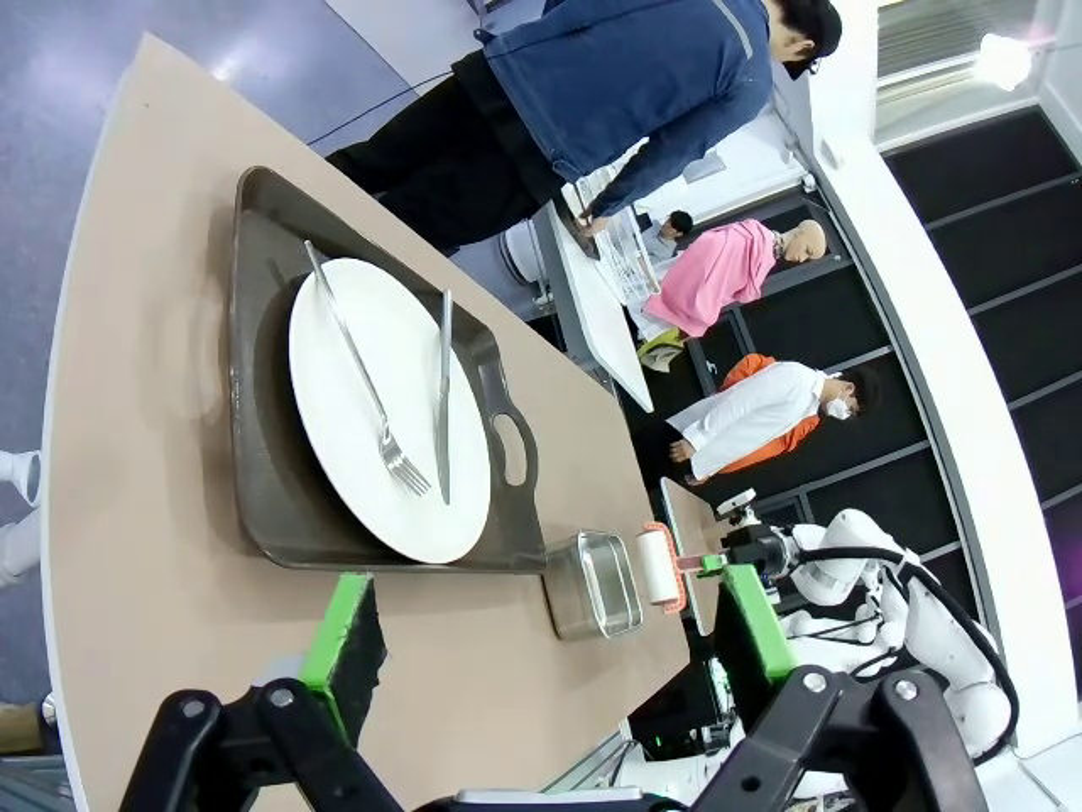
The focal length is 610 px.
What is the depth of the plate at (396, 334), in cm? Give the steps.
Physical size ~ 24.8 cm
Opposite edges: (325, 263), (452, 559)
Size in the image = sqrt((452 - 325)**2 + (559 - 263)**2) = 322 px
Distance = focal length * physical size / size in the image = 610 * 24.8 / 322 = 47.0 cm
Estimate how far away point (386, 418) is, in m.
0.453
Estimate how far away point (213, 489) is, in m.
0.303
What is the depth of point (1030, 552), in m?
3.116
